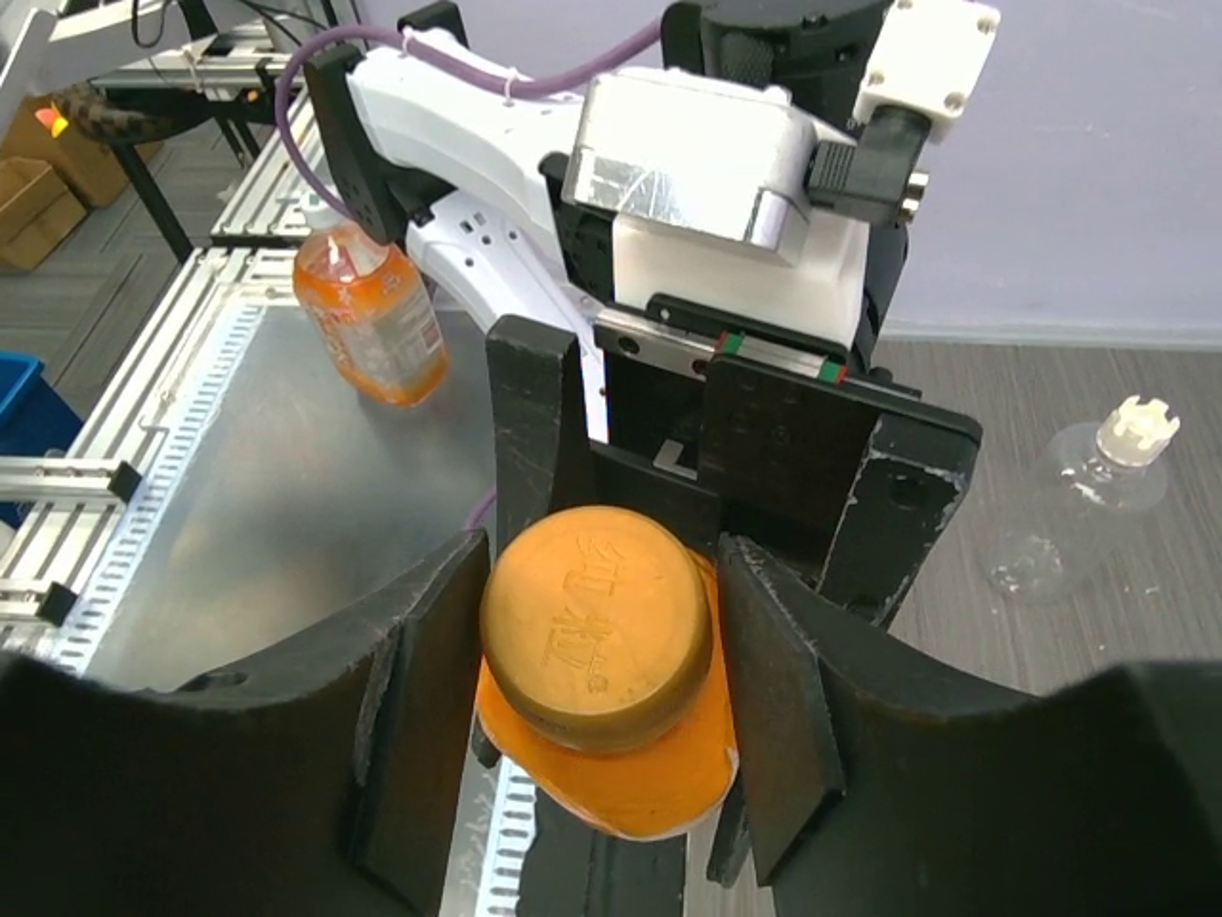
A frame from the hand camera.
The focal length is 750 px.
<question>At what distance from the camera does the bottle at (1100, 476) appear? I need it in centimeters. Digits only.</question>
<answer>43.8</answer>
<question>At what distance from the camera does the cap at (1138, 430) appear? I need it in centimeters. Digits only.</question>
<answer>41.0</answer>
<question>how far is the cap at (1138, 430) from the bottle at (1100, 476) in real life
I need it in centimeters. Digits only.</question>
<answer>3.8</answer>
<question>How wide must the gripper open to fit around the bottle at (1100, 476)? I need it in centimeters. Digits only.</question>
<answer>7.0</answer>
